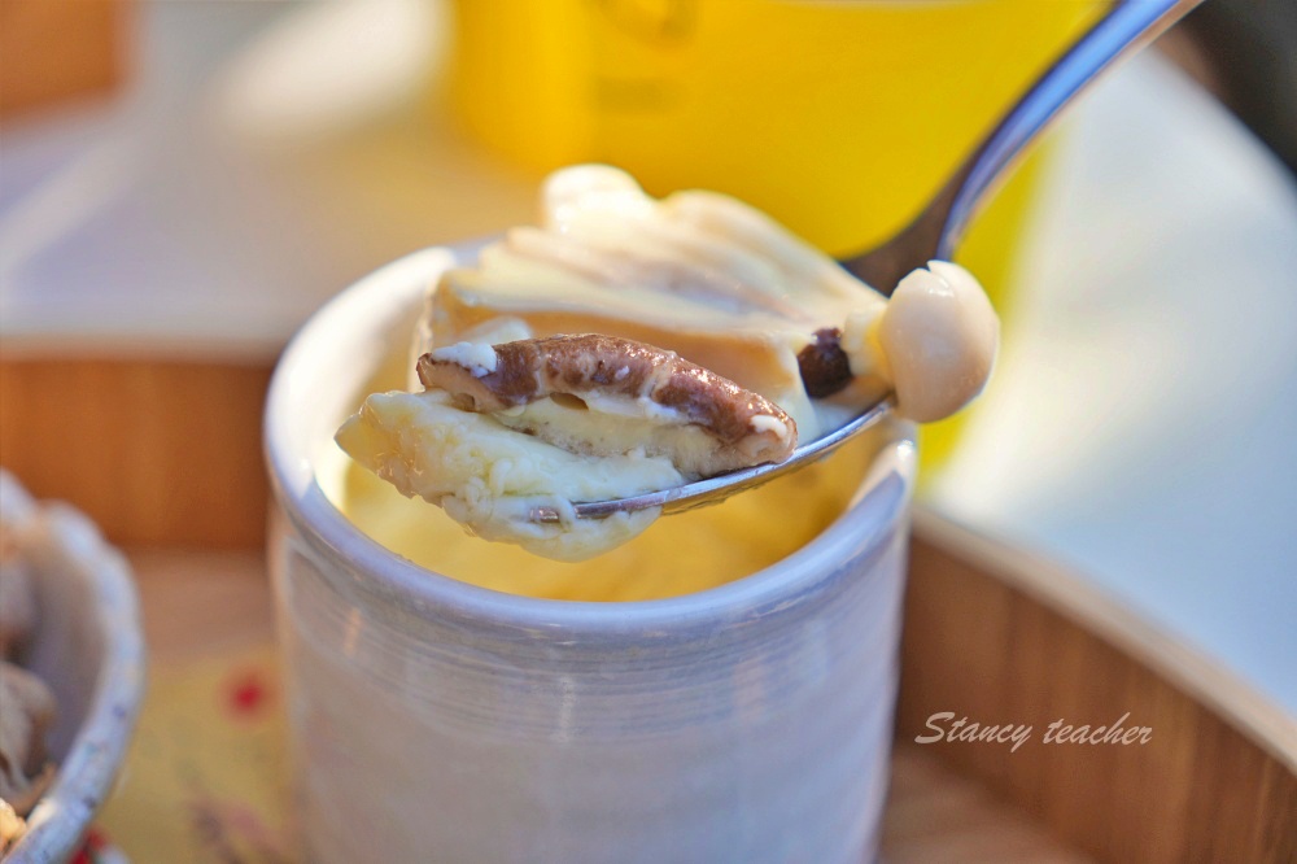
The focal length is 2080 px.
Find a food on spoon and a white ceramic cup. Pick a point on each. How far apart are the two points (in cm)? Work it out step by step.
Food on spoon: pixel (669, 327), depth ≈ 23.4 cm
White ceramic cup: pixel (567, 673), depth ≈ 21.2 cm
Difference in the image plane ≈ 3.8 cm
Depth difference = 23.4 - 21.2 = 2.2 cm
Total distance = √(difference in the image plane² + depth difference²) = √(3.8² + 2.2²) = 4.4 cm
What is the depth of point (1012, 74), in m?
0.292
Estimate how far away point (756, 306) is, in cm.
24.3
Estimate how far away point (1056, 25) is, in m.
0.291
